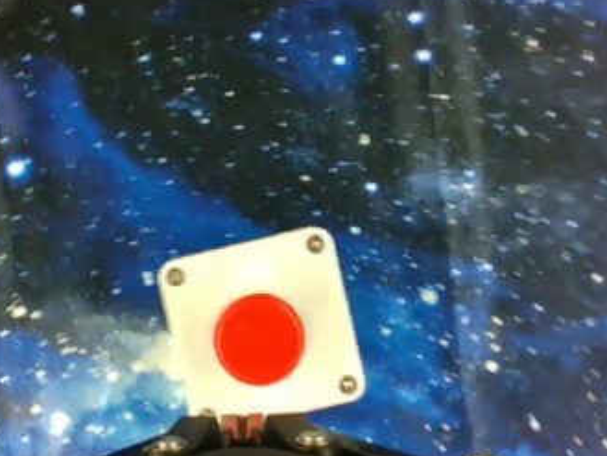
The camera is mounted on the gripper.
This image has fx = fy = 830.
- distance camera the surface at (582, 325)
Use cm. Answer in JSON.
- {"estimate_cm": 40.9}
